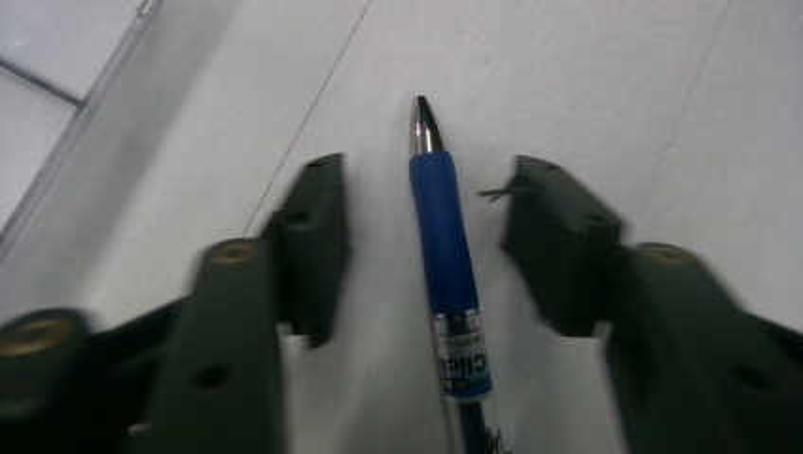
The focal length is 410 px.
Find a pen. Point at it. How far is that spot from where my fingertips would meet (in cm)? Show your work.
Where the fingertips would meet: at (419, 209), depth ≈ 10.8 cm
Pen: at (461, 352), depth ≈ 9.5 cm
Ahead = object depth - fingertip depth = 9.5 - 10.8 = -1.3 cm
Right of the fingertips ≈ 0.9 cm
Down from the fingertips ≈ 3.4 cm
Distance = √(ahead² + right² + down²) = √((-1.3)² + 0.9² + 3.4²) = 3.7 cm
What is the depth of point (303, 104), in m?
0.112
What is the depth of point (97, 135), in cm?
11.0
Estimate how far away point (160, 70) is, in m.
0.112
